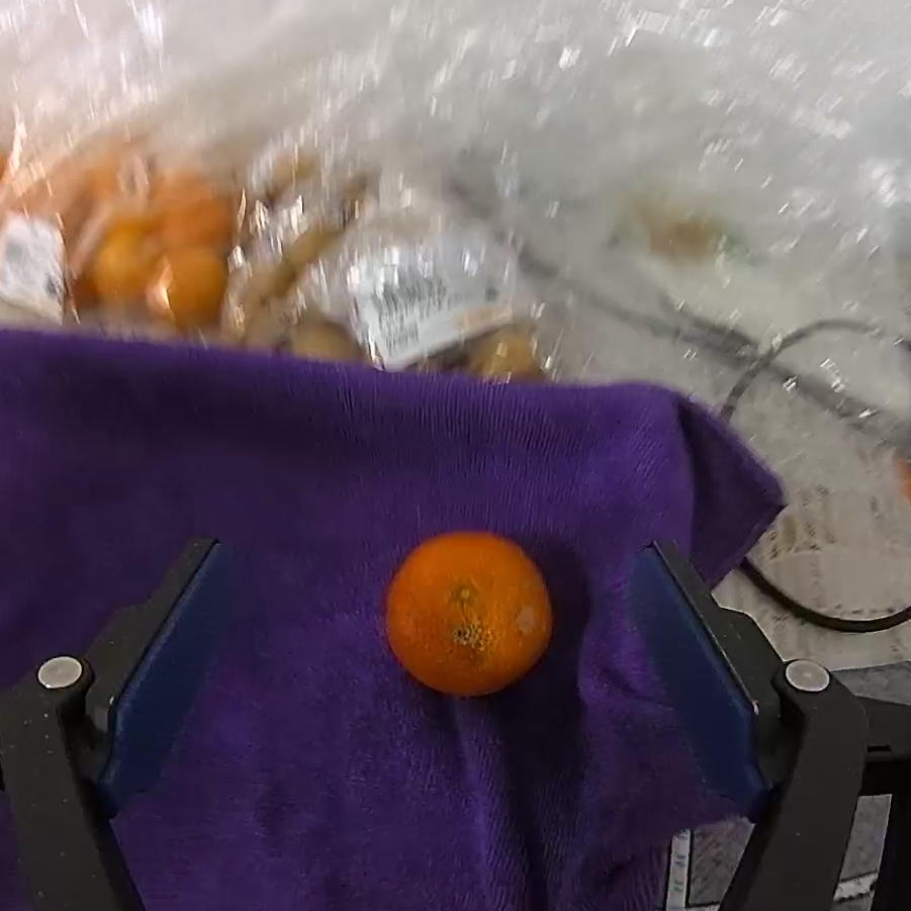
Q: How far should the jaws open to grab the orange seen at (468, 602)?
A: Roughly 4cm.
